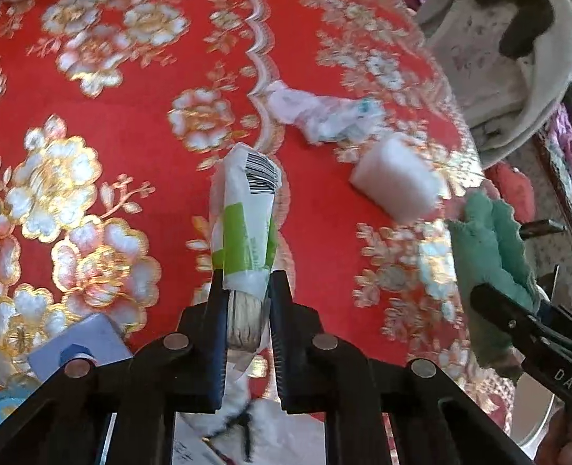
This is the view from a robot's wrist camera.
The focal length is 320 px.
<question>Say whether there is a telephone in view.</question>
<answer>No, there is no telephone in view.</answer>
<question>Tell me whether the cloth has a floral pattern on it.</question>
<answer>Yes, the cloth has a floral pattern.</answer>
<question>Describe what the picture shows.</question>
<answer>A black gripper reaches toward a white and green item on a red floral cloth, with crumpled packaging and other small items lying around it.</answer>
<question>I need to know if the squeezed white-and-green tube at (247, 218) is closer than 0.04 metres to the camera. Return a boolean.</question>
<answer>false</answer>
